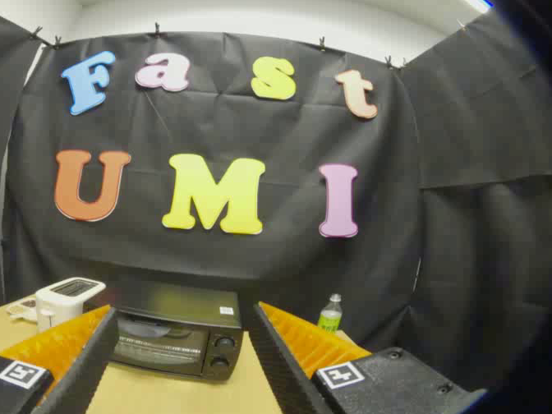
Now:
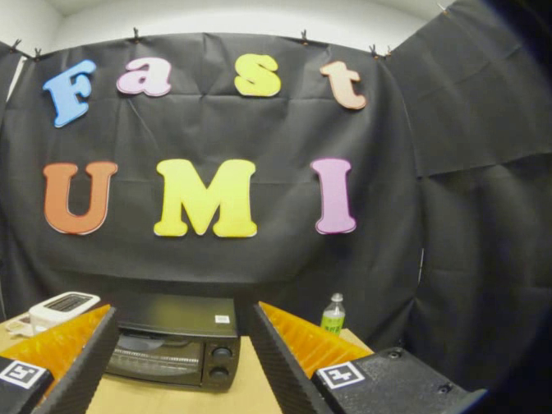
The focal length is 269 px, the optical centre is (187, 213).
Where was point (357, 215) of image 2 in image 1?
[360, 221]
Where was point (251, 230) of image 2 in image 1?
[257, 228]
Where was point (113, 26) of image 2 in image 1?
[134, 20]
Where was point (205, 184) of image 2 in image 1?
[216, 180]
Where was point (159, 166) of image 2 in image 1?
[172, 159]
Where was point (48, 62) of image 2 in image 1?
[67, 50]
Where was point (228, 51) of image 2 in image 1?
[247, 52]
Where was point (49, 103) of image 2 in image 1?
[66, 90]
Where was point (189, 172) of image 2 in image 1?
[200, 167]
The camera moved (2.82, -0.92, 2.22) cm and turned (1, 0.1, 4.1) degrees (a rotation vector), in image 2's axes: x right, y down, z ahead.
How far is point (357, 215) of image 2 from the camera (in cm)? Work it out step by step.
Match in image 1: (360, 221)
Lens distortion: too large to triangulate
Depth ≈ 85.0 cm
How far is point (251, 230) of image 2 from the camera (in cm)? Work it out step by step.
Match in image 1: (257, 228)
Lens distortion: small
With the camera's turn undone = (257, 228) rotated by (-1, -0.1, -4.1) degrees = (258, 228)
Shift in x = 258 − 251 = 7 px, too small to triangulate
Depth ≈ 88.8 cm
